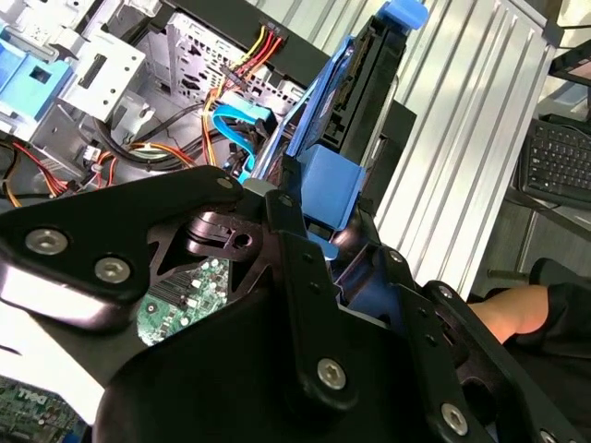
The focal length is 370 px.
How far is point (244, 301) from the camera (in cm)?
8.1
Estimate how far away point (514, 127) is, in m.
0.595
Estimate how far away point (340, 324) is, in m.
0.076
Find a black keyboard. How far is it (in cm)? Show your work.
Pixel: (555, 163)
Opposite edges: (551, 202), (566, 128)
Apparent size = sqrt((566 - 551)^2 + (202 - 128)^2) = 76 px
Actual size ≈ 15.4 cm
Distance from the camera = focal length * actual size / apparent size = 370 * 15.4 / 76 = 75.0 cm
